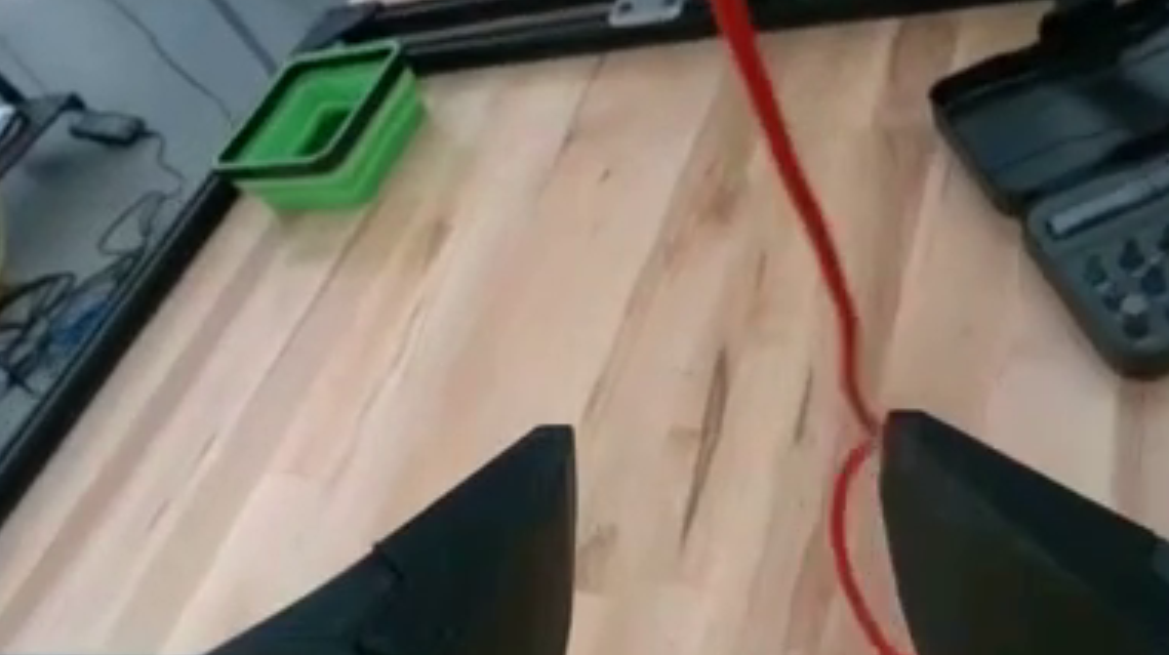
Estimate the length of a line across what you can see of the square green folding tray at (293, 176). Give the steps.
Real size ≈ 13.9 cm
Opposite edges: (273, 208), (391, 43)
Apparent size = √((391 − 273)² + (208 − 43)²) = 203 px
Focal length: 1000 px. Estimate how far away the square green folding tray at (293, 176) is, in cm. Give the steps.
Depth = focal length × real size / apparent size = 1000 × 13.9 / 203 = 68.5 cm
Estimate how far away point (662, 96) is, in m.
0.60
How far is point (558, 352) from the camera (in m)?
0.50
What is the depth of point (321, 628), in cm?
6.2
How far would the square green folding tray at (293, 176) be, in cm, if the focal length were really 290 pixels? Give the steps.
Depth = focal length × real size / apparent size = 290 × 13.9 / 203 = 19.9 cm
